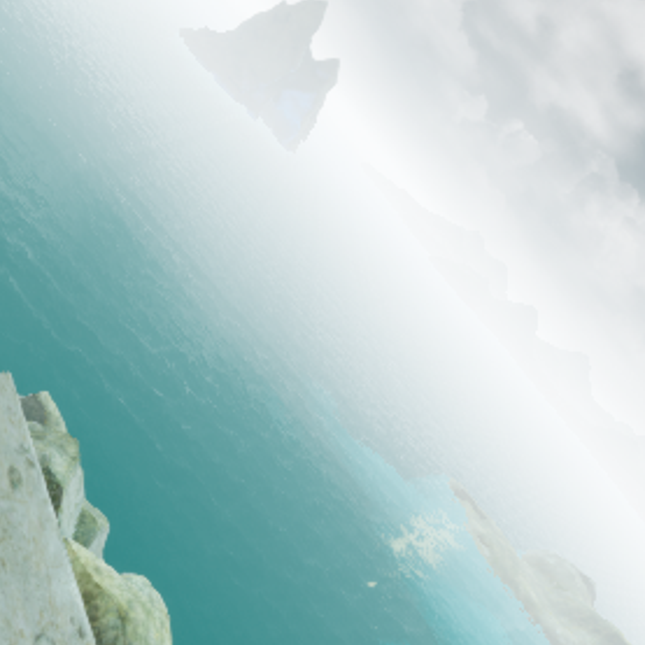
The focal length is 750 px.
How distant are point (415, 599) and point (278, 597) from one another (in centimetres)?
1768

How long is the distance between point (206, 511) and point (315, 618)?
40.2ft

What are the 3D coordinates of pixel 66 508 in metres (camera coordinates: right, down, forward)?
(-6.85, 4.91, 19.28)

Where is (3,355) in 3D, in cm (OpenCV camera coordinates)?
(-1942, 195, 4331)

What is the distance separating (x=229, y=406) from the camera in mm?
71476

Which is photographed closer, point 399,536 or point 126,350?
point 126,350

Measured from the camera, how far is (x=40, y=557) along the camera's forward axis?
2.40 meters

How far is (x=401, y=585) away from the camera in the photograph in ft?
244

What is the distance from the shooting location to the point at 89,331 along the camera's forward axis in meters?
56.5

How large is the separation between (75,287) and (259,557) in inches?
1149

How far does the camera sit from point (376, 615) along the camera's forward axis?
65975 mm

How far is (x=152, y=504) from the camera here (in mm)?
54012

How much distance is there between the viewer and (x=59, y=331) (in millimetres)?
51703

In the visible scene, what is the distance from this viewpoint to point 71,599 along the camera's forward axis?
7.81 feet

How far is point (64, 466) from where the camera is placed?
1960 centimetres

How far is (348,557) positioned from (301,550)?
5.59m

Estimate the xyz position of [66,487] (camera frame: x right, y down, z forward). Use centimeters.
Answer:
(-678, 432, 1908)

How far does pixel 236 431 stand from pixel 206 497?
26.8ft

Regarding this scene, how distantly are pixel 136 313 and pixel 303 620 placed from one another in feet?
112
